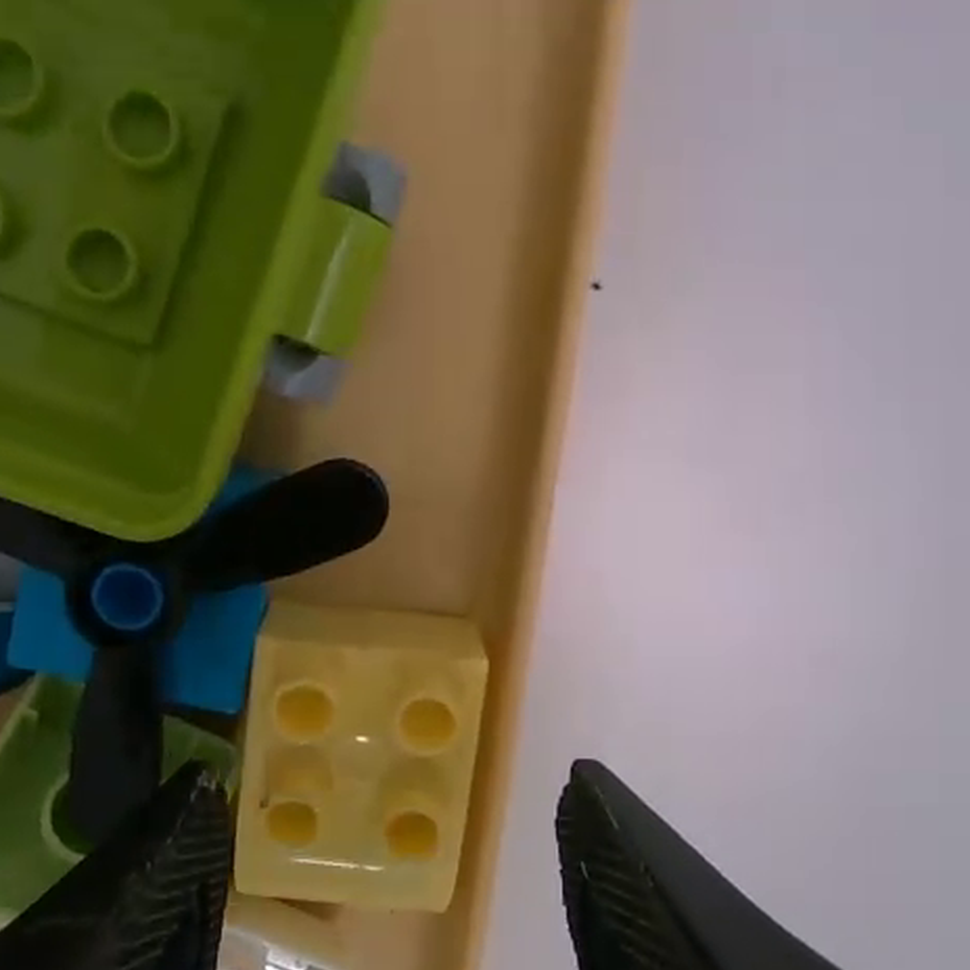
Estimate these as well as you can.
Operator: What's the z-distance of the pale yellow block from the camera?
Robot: 114 mm
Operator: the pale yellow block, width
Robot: 33 mm
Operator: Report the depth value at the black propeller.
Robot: 99 mm
